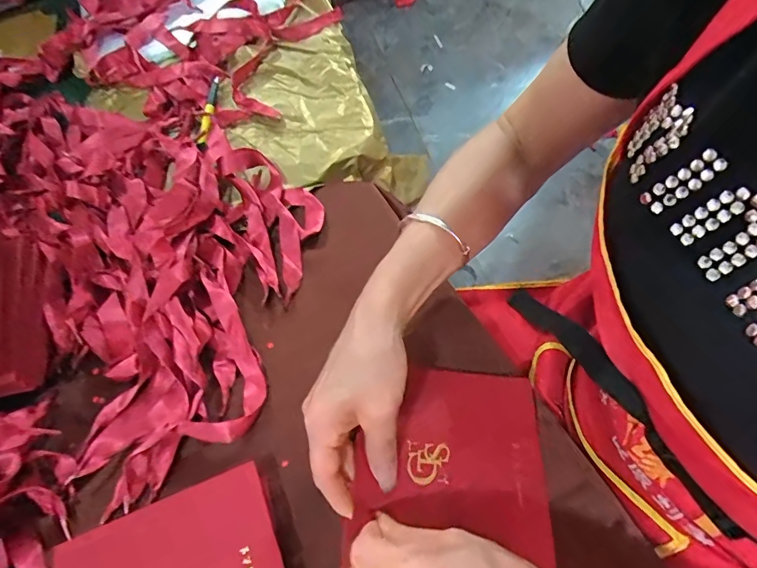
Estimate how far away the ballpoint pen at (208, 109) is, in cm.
52.5
